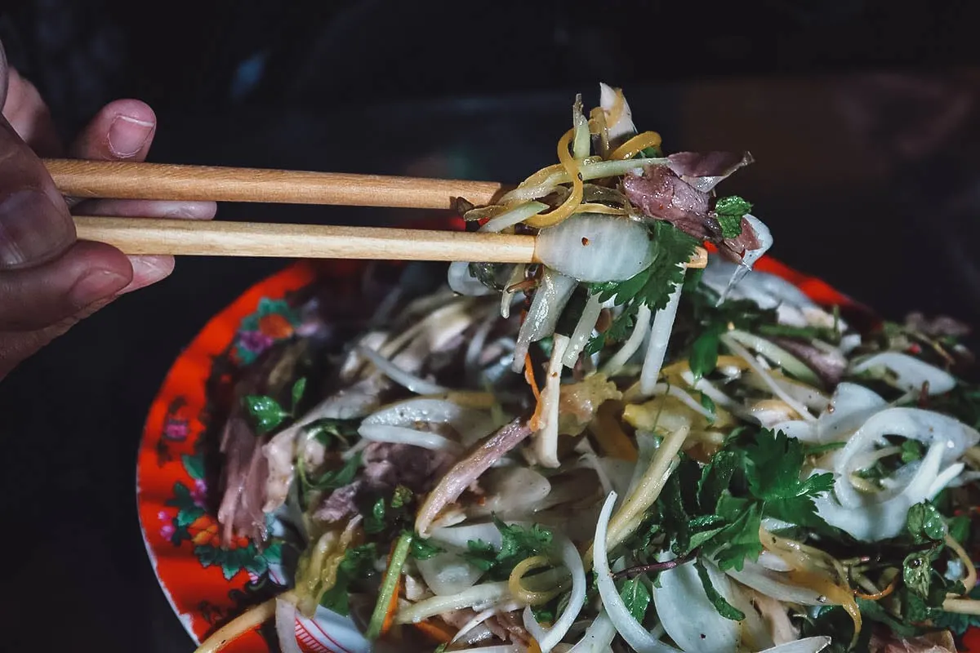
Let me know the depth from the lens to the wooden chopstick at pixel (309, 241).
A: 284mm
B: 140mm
A
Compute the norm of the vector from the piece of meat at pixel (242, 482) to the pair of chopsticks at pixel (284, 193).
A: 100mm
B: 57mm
A
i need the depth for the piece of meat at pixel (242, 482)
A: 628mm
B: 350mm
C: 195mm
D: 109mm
B
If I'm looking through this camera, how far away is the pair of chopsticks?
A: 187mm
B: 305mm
B
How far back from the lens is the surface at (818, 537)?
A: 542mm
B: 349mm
B
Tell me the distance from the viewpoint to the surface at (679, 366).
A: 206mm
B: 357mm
B
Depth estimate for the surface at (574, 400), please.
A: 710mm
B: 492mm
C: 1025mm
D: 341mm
D
